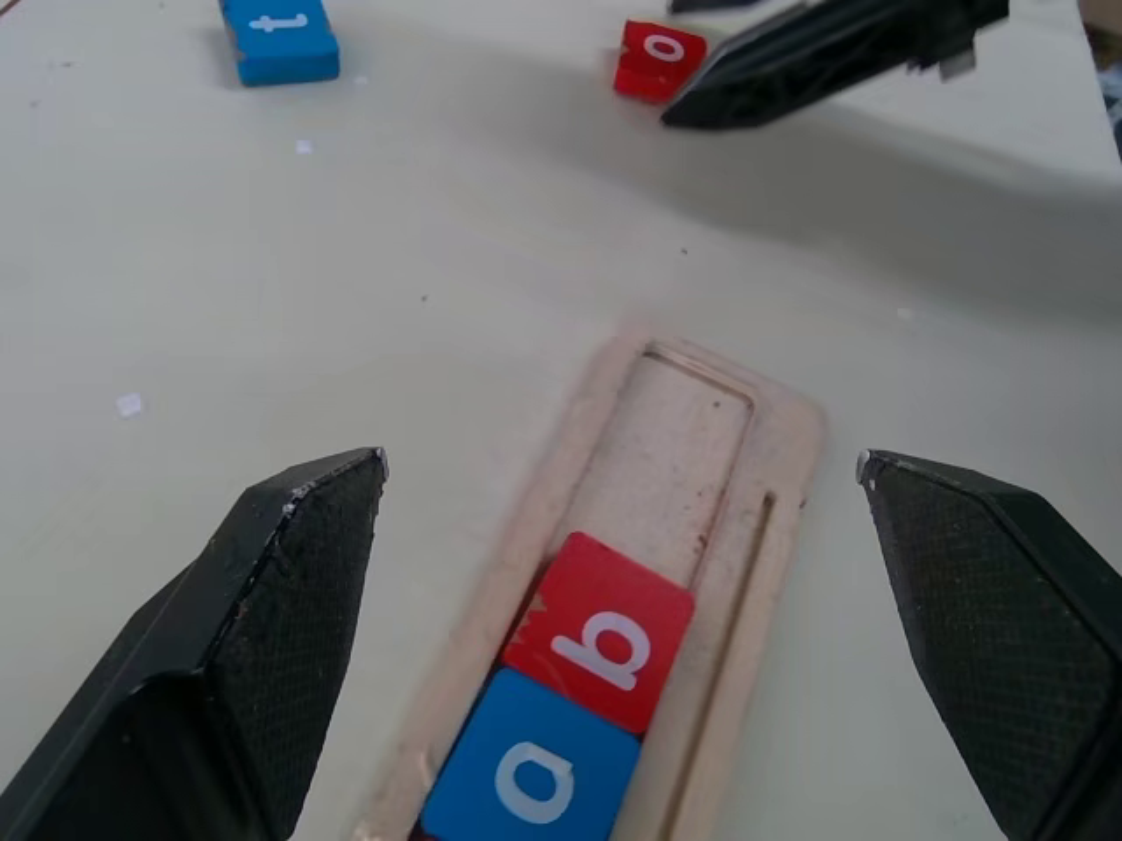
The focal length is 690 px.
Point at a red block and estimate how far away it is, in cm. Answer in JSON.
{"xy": [598, 638], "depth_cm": 13.7}
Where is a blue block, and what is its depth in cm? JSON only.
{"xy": [286, 44], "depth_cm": 20.5}
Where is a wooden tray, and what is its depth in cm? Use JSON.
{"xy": [684, 456], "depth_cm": 16.7}
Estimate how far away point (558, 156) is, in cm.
20.7
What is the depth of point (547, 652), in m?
0.134
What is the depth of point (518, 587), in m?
0.143
